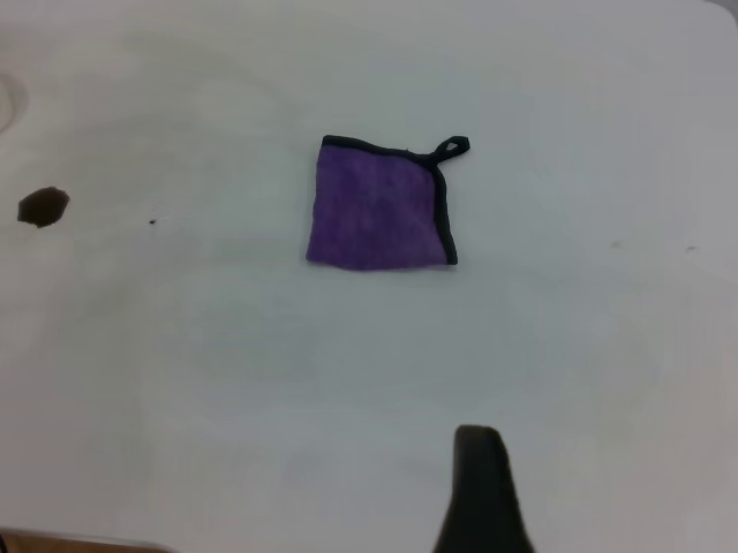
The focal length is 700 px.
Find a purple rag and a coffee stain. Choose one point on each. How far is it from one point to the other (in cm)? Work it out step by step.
Purple rag: at (381, 204), depth ≈ 56.2 cm
Coffee stain: at (43, 206), depth ≈ 57.4 cm
Gap in the image plane ≈ 27.4 cm
Depth gap = 57.4 - 56.2 = 1.2 cm
Distance = √(gap in the image plane² + depth gap²) = √(27.4² + 1.2²) = 27.4 cm
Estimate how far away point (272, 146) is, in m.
0.607
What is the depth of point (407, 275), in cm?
54.2
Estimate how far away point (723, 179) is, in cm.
59.1
